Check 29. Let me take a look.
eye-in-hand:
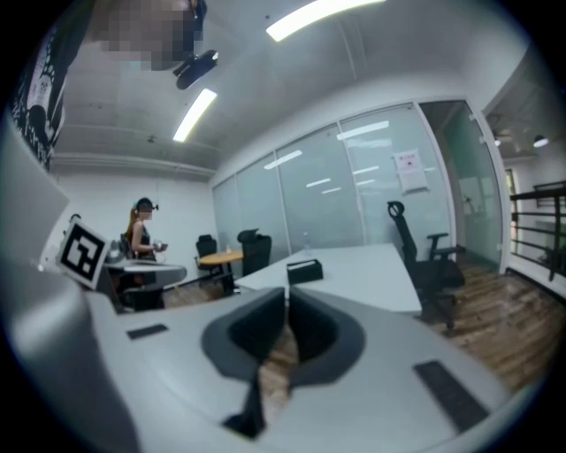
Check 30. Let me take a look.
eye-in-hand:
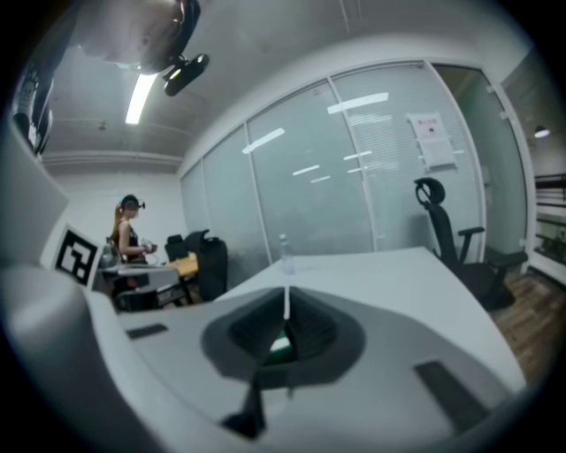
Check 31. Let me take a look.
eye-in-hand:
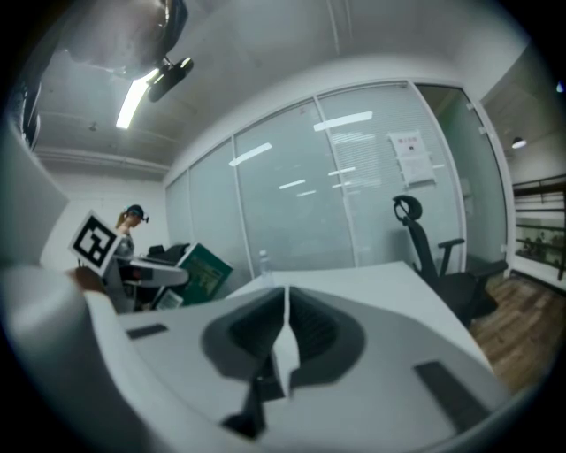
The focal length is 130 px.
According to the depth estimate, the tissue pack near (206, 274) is 0.21m from the camera.
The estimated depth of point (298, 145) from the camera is 1.17m.
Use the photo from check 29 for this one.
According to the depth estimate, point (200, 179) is 3.24m from the camera.
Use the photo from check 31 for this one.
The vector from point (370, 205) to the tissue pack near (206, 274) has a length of 1.15m.
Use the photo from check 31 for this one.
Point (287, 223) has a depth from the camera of 1.26m.
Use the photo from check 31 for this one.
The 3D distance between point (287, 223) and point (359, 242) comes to 0.66m.
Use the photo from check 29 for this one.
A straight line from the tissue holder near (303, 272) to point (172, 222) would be 3.45m long.
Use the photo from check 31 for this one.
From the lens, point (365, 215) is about 0.99m away.
